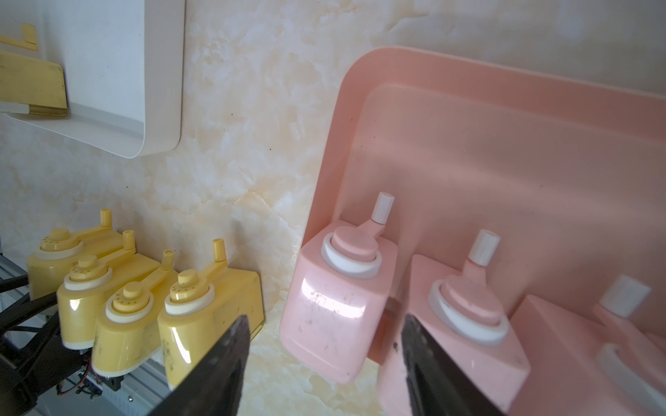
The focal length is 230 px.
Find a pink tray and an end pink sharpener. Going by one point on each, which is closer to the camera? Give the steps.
Pink tray: at (526, 155), depth: about 14.7 cm
End pink sharpener: at (345, 266), depth: about 12.2 cm
Comparison: 12.2 < 14.7
Closer: end pink sharpener
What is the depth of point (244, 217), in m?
0.236
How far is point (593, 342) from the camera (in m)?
0.122
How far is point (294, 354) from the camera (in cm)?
13.8
